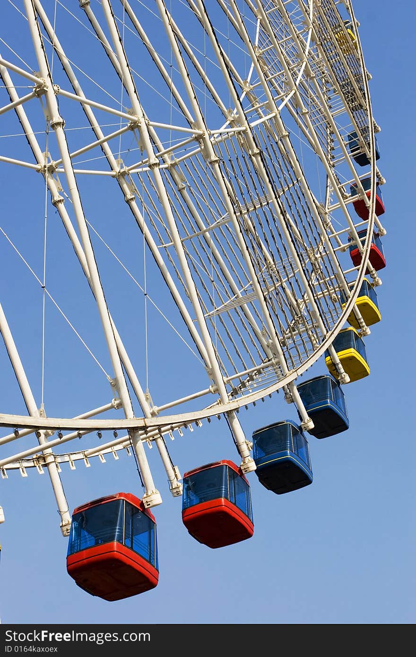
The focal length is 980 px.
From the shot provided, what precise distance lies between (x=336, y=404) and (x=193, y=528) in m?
10.4

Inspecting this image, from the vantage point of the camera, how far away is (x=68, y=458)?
26.1m

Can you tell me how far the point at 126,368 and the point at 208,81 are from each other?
1017 cm

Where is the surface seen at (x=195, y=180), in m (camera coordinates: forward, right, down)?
(29.45, -0.39, -4.42)

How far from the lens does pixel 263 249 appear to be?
1059 inches

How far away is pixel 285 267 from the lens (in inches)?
1135

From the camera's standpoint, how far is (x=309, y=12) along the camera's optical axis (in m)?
38.6

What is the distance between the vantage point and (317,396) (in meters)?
29.9

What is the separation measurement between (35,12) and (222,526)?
1192 centimetres

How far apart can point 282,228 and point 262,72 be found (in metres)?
6.09

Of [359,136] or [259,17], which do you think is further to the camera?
[359,136]

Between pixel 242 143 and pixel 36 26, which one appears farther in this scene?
pixel 242 143

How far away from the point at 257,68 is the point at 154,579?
16.2 metres

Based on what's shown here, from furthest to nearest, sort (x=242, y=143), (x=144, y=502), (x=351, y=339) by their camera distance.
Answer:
(x=351, y=339), (x=242, y=143), (x=144, y=502)

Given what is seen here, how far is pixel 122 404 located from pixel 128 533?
2418mm

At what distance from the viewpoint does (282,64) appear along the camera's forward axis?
31.1 meters

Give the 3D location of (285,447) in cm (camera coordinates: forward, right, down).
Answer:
(2523, 199, 306)

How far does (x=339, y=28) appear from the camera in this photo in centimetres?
4459

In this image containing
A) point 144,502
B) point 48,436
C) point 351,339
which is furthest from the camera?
point 351,339

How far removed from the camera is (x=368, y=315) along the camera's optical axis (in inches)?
1428

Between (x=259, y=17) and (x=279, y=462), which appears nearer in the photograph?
(x=279, y=462)

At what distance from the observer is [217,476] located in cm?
2102

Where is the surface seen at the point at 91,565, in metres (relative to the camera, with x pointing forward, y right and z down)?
(17.97, -2.13, 4.33)
